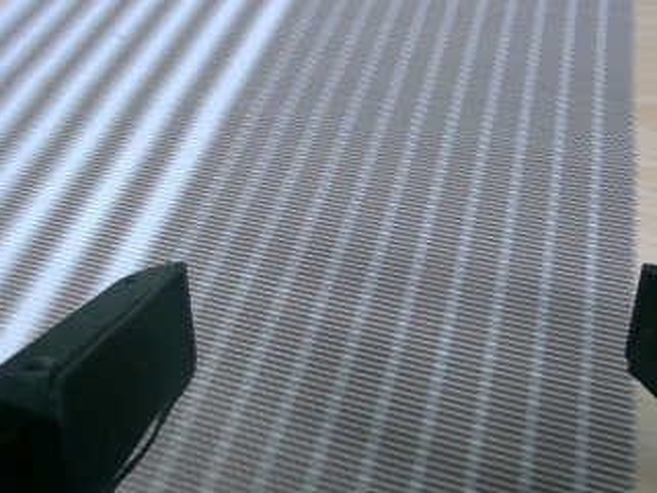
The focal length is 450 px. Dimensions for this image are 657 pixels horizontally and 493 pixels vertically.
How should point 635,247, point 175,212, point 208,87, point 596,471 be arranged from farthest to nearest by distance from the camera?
point 208,87 > point 175,212 > point 635,247 > point 596,471

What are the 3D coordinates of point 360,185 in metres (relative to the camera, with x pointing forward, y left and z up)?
(0.154, -0.011, 0.021)

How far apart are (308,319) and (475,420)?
0.05m

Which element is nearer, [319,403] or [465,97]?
[319,403]

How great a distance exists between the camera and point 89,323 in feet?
0.22

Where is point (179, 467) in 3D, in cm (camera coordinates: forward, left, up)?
(11.9, 3.8, -5.7)

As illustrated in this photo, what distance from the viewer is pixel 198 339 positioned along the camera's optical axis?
0.443ft

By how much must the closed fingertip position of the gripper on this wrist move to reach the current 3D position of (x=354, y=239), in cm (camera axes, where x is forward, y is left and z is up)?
(3.3, 1.1, 0.9)

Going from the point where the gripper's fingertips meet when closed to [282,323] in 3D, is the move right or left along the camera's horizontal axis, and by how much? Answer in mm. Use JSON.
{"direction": "left", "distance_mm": 32}

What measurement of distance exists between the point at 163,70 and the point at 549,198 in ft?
0.54

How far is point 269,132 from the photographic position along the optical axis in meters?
0.17

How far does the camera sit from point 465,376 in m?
0.12

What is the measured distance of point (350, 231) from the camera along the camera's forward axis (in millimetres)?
146

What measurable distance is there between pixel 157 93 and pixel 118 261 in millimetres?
79

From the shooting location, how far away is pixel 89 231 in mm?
162

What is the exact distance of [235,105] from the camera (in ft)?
0.59

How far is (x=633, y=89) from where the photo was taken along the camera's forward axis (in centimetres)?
15.8

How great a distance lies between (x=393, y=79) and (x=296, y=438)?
0.14 m

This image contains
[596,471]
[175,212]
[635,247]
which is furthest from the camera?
[175,212]

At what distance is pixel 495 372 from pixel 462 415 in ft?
0.05

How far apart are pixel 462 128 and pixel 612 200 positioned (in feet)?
0.18

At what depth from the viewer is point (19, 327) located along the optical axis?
0.15 m

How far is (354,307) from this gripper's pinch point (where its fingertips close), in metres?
0.03

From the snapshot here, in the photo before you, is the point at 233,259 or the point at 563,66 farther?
the point at 563,66

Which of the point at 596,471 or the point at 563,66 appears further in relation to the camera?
the point at 563,66

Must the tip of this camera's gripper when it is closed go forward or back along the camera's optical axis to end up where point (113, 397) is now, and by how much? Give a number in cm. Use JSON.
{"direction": "back", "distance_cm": 4.5}

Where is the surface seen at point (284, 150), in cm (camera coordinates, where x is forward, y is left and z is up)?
(16.6, 1.6, 3.5)
